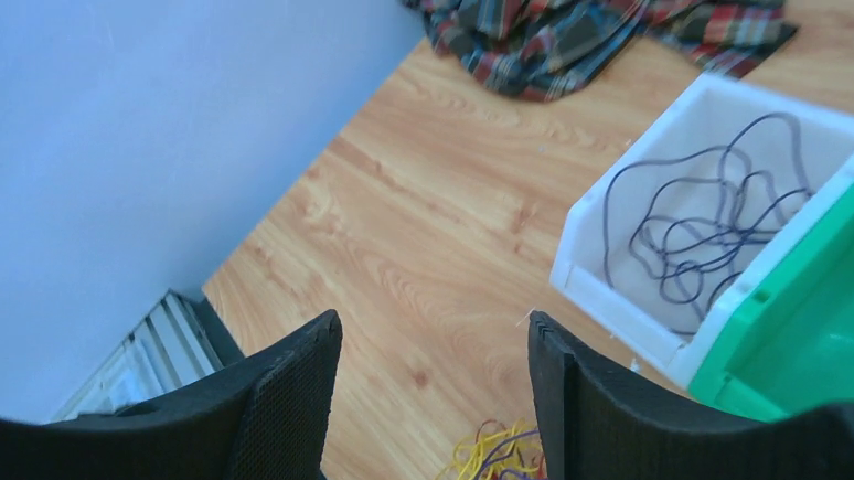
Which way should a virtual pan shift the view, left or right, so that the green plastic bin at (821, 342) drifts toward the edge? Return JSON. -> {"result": "left"}
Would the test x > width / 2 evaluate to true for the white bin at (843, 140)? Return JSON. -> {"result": "yes"}
